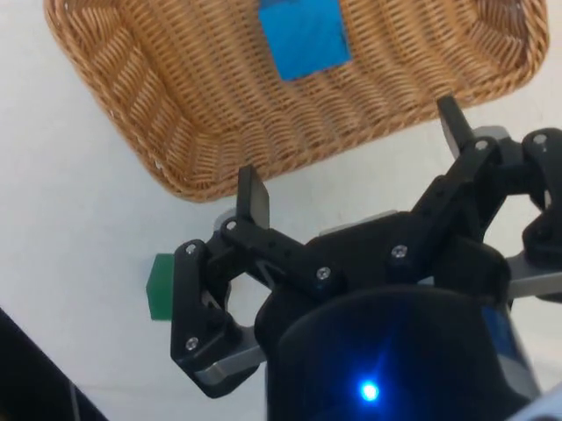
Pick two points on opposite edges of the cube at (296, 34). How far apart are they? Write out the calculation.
Actual size ≈ 5.0 cm
Edge pixels: (268, 42), (342, 22)
Size in the image = √((342 − 268)² + (42 − 22)²) = 77 px
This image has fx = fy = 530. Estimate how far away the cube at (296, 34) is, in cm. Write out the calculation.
Distance = focal length × actual size ÷ size in the image = 530 × 5.0 ÷ 77 = 34.4 cm
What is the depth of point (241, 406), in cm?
72.8
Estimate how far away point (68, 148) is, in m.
0.481
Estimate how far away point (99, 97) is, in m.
0.383
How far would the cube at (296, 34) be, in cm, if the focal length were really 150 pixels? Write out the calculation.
Distance = focal length × actual size ÷ size in the image = 150 × 5.0 ÷ 77 = 9.7 cm
